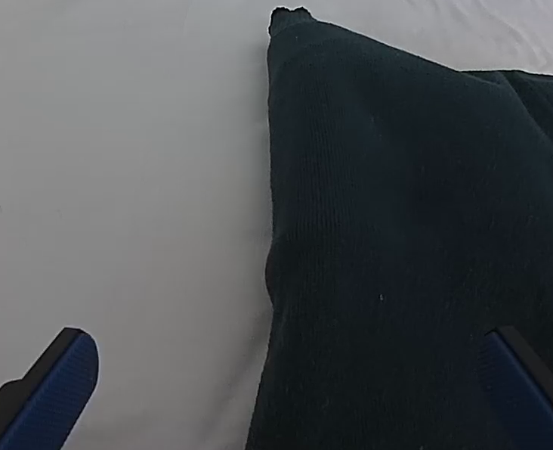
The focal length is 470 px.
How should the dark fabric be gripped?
Pinch it gently by a corner or edge.
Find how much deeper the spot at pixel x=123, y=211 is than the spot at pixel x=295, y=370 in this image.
Approximately 8.9 cm
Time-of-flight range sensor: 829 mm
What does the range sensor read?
829 mm
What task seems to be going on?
The gripper seems to be about to pick up or fold the dark cloth.
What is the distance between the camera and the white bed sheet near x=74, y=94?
Approximately 36.4 cm
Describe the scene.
A dark, finely ribbed piece of fabric lies on a pale, slightly wrinkled cloth surface. Two blue and black gripper fingers reach in from the lower left and lower right. The lighting is fairly dim.
